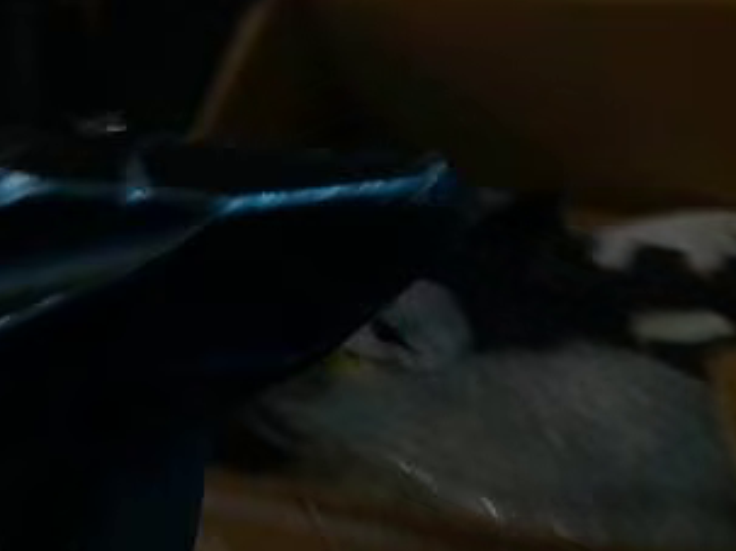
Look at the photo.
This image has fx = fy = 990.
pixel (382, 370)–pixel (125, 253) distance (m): 0.45
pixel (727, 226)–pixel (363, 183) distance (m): 0.53
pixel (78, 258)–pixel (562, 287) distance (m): 0.48
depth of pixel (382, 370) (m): 0.52
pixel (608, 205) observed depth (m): 0.58
